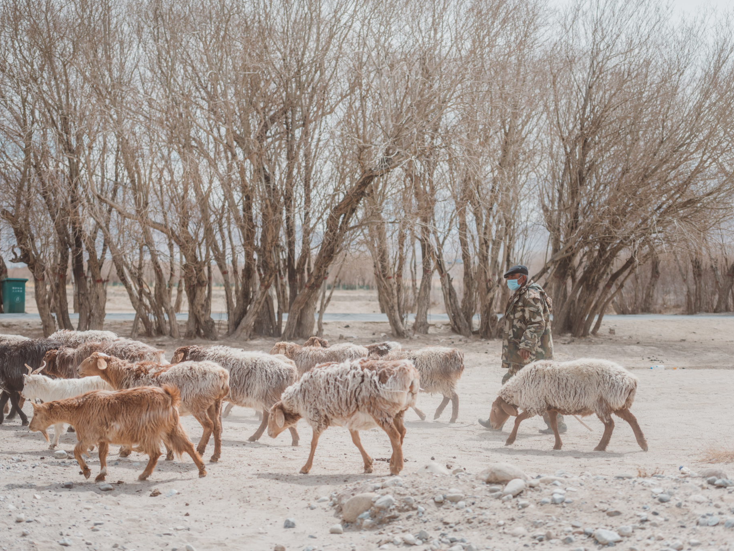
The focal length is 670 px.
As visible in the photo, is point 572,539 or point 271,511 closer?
point 572,539

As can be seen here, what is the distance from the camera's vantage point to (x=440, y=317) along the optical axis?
2610 centimetres

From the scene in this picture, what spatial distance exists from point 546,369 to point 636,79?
45.8 feet

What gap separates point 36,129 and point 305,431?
11866 mm

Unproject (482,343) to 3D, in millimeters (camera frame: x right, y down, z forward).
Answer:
(3287, 1948, 19166)

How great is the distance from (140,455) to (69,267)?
12.8 meters

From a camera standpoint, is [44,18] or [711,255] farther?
[711,255]

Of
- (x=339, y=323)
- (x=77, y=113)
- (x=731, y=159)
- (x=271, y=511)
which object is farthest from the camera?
(x=339, y=323)

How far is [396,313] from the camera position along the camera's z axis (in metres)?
19.4

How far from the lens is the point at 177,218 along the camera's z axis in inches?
651

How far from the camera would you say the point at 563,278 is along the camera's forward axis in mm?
20997

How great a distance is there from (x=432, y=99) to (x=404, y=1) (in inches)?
129

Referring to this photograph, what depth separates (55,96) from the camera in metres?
16.9

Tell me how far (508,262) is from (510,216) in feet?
9.10

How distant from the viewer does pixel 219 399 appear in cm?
667

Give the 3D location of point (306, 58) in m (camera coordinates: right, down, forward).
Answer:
(-1.56, -5.58, 17.25)

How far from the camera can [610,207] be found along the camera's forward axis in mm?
18394

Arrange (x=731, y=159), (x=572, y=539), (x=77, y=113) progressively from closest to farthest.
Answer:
1. (x=572, y=539)
2. (x=77, y=113)
3. (x=731, y=159)

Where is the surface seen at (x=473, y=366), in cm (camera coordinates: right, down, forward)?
(239, 204, 1518)

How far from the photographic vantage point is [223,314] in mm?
33073

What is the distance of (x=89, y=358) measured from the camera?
707cm

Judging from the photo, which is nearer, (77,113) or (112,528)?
(112,528)

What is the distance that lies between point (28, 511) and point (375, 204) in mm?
12867
